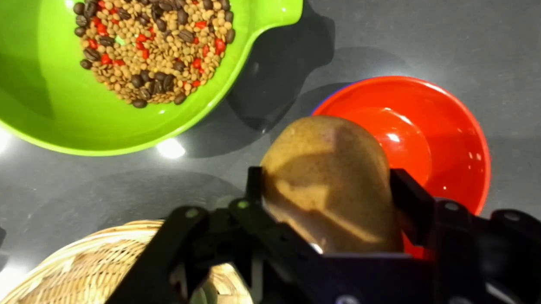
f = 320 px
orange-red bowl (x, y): (451, 134)
